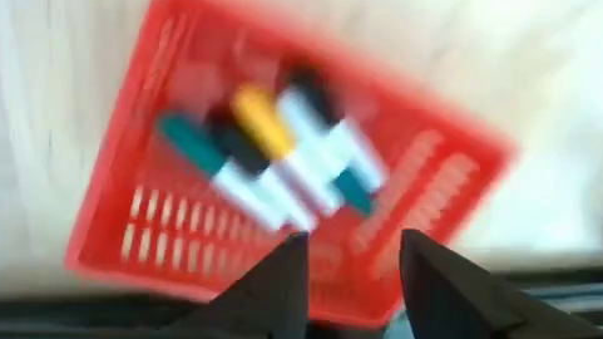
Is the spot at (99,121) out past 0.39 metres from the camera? no
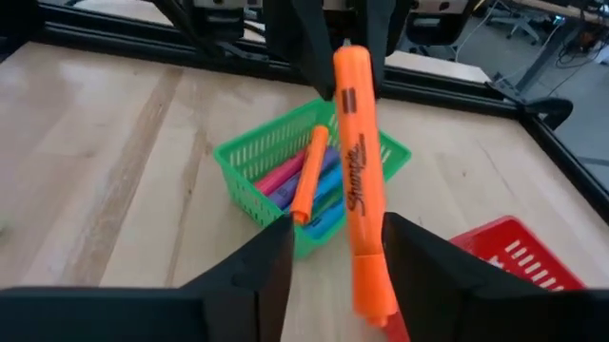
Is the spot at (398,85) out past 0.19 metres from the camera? yes
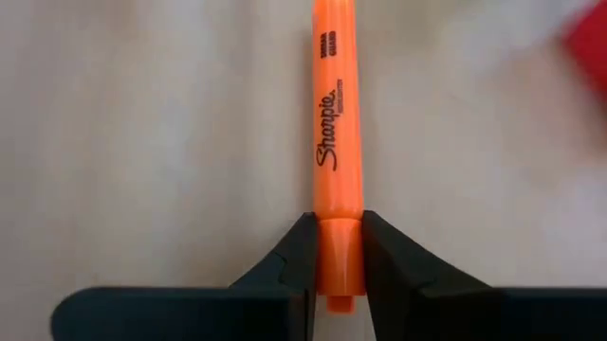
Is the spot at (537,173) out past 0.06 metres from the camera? yes
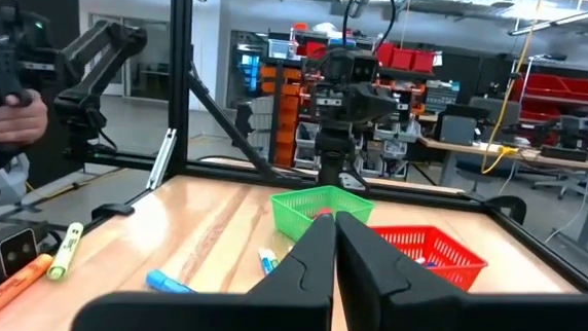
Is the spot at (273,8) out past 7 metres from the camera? no
